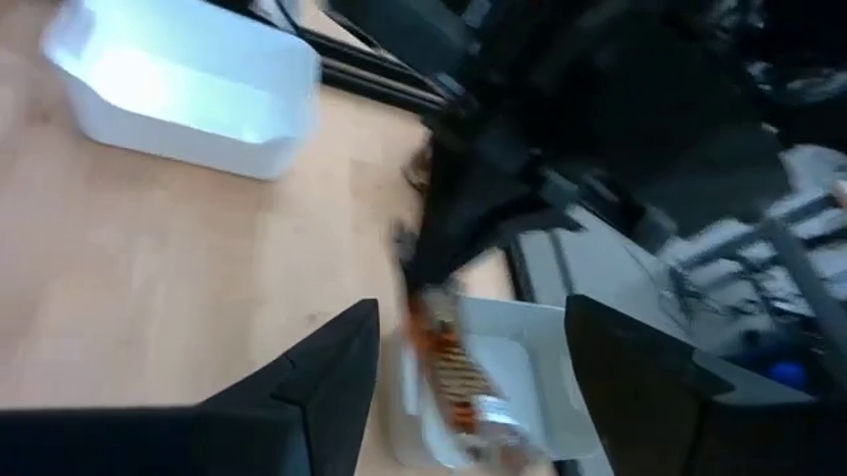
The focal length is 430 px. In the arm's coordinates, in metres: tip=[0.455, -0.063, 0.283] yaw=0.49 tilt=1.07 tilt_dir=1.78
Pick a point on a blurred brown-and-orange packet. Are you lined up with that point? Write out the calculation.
Blurred brown-and-orange packet: pixel (450, 364)
Going straight down, the gripper lands at: (264, 471)
Gap right in the image ≈ 0.029 m
Gap up in the image ≈ 0.010 m
Image right, in the arm's axes = (cos(yaw), sin(yaw)) = (cos(0.49), sin(0.49)) = (0.882, 0.471)
Image up, in the arm's axes = (-sin(yaw), cos(yaw)) = (-0.471, 0.882)
Move = gap right · image right + gap up · image up = 0.029 · (0.882, 0.471) + 0.010 · (-0.471, 0.882) = (0.021, 0.022) m
Goal = tip + move = (0.455, -0.063) + (0.021, 0.022) = (0.476, -0.041) m
Length of the move = √(0.021² + 0.022²) = 0.030 m
Lined up (within 0.02 m)? 0.030 ≥ 0.02, so no
